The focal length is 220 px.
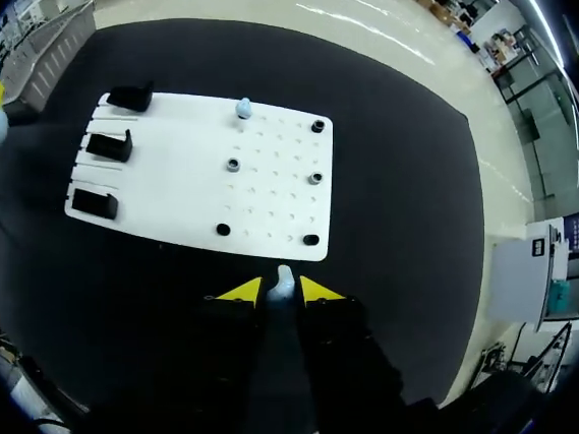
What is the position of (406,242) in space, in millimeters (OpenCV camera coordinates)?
(148, 34, 245)

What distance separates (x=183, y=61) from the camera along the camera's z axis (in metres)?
0.20

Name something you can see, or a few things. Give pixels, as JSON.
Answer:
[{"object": "small pale earbud", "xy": [281, 286]}]

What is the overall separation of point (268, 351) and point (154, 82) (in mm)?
334

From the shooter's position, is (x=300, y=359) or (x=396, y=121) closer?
(x=300, y=359)

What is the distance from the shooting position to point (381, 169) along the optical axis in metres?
0.25

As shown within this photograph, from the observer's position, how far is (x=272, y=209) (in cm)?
20.1

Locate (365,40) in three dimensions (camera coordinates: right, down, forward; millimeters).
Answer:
(131, -296, 254)

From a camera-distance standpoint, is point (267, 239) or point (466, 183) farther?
point (466, 183)

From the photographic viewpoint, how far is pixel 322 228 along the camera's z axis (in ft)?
0.69

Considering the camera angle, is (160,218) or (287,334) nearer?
(160,218)

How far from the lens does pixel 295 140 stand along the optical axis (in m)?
0.21

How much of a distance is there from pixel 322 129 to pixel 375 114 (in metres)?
0.11

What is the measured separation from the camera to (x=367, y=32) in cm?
23.7

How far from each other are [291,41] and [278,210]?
0.26 m

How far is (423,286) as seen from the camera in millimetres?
246

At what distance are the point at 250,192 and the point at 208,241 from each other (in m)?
0.06

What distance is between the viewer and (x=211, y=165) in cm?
19.1
